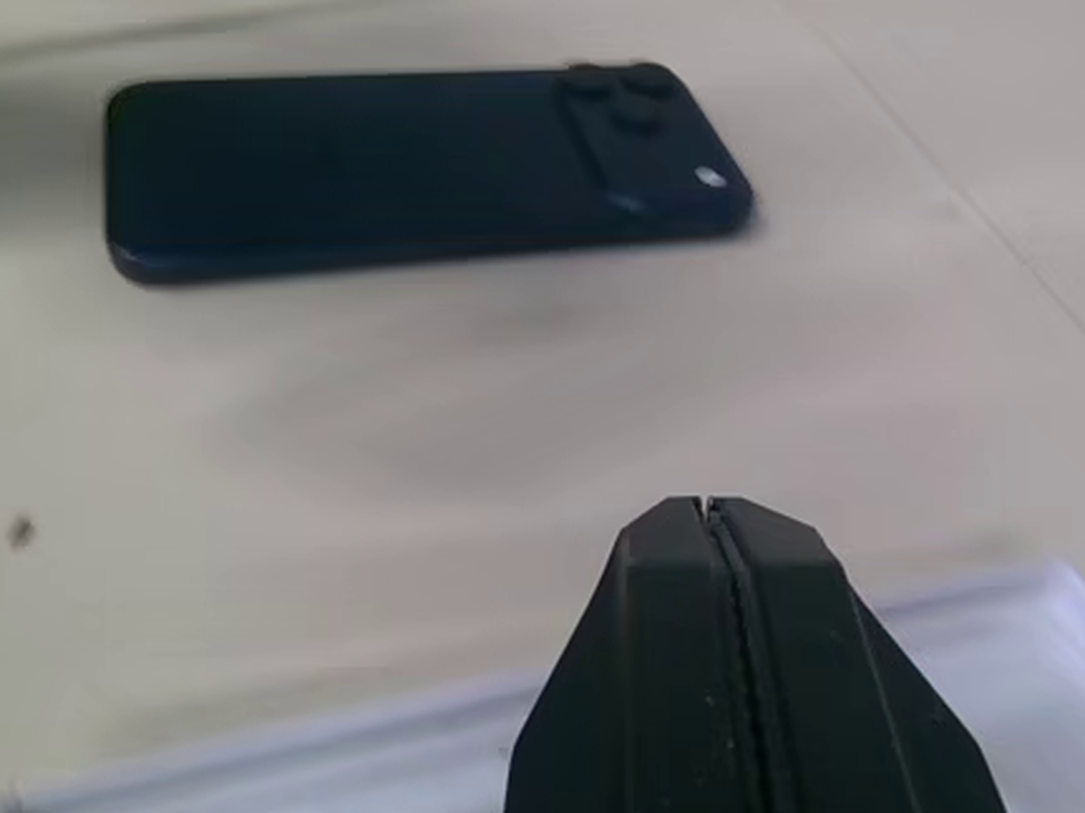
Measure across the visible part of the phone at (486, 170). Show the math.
Actual size ≈ 15.7 cm
Edges: (107, 185), (733, 161)
Apparent size = √((733 − 107)² + (185 − 161)²) = 626 px
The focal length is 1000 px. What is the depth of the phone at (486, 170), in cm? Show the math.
Depth = focal length × actual size ÷ apparent size = 1000 × 15.7 ÷ 626 = 25.1 cm
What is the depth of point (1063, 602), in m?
0.203
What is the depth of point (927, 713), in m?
0.068
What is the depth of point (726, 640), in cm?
7.0
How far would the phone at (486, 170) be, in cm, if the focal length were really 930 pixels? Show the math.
Depth = focal length × actual size ÷ apparent size = 930 × 15.7 ÷ 626 = 23.3 cm
